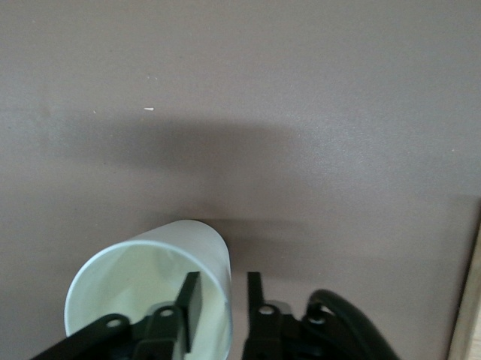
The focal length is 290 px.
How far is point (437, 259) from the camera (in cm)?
19.4
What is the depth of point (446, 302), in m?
0.196
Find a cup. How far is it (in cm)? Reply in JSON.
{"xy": [137, 274], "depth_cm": 18.9}
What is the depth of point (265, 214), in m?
0.199
